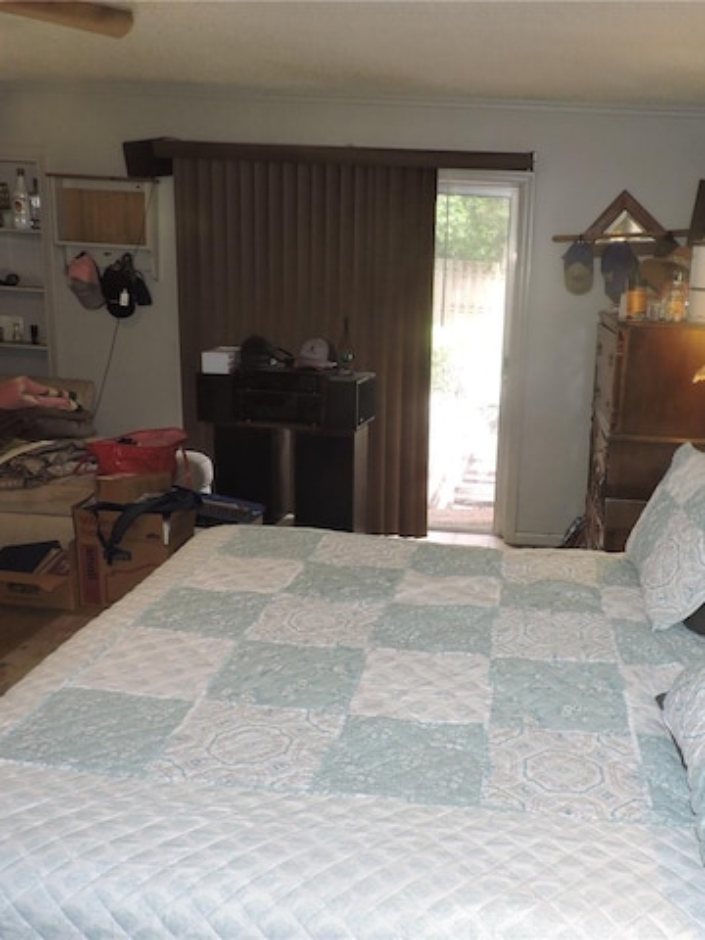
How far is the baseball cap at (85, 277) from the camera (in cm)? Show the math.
Endpoints: (81, 251), (91, 311)
True span: about 31.8 cm
Span in the image = sqrt((91 - 81)^2 + (311 - 251)^2) = 61 px
Focal length: about 920 px
Depth = focal length * true span / span in the image = 920 * 31.8 / 61 = 479.6 cm
